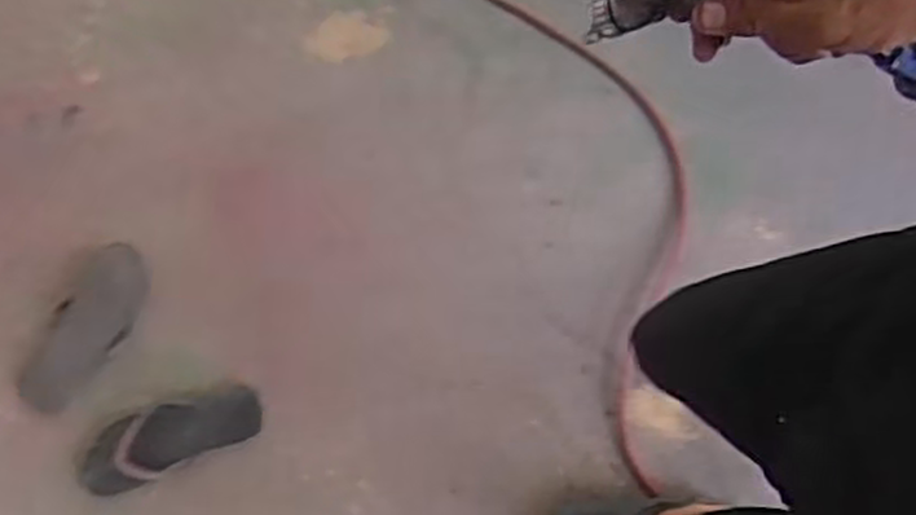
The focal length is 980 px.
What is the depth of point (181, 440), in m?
1.383
